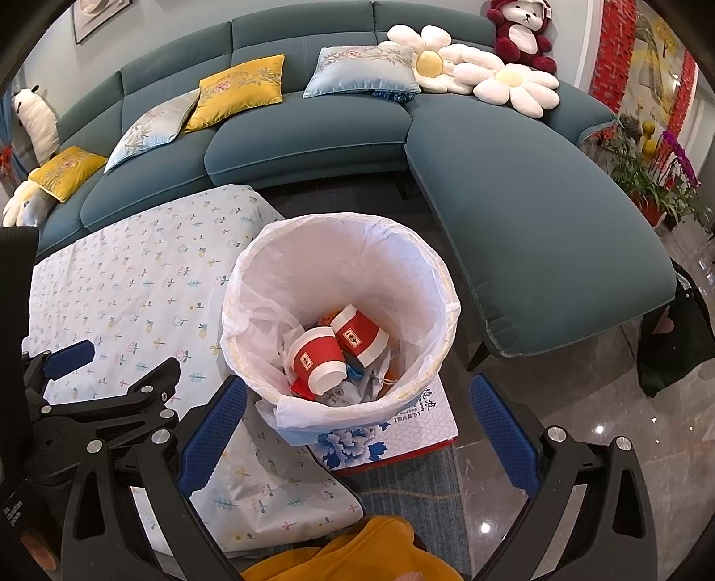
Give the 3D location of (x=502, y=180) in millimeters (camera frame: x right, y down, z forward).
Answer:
(316, -264, 510)

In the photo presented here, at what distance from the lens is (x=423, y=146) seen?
674 millimetres

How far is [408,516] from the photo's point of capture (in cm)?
49.5

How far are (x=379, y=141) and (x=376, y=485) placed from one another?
969mm

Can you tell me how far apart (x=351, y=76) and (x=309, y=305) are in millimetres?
878

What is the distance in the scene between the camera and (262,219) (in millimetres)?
429

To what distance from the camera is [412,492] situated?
529 millimetres

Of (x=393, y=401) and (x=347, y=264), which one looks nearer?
(x=393, y=401)

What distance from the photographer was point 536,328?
383mm

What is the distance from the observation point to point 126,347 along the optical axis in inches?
10.72

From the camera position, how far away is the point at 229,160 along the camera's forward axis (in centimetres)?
74.2

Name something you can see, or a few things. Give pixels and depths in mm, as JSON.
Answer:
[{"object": "teal corner sofa", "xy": [514, 192], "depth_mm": 489}, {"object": "flower-print cloth", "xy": [134, 286], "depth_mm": 329}, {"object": "white bag", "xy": [416, 268], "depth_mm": 333}]

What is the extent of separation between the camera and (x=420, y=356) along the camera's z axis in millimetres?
293

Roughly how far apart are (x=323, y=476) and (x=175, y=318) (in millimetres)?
283

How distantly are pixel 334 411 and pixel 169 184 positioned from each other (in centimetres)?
96.6

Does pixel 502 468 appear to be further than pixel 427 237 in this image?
No

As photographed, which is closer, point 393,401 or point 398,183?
point 393,401

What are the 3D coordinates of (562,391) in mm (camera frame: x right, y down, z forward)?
(614, 275, 641)
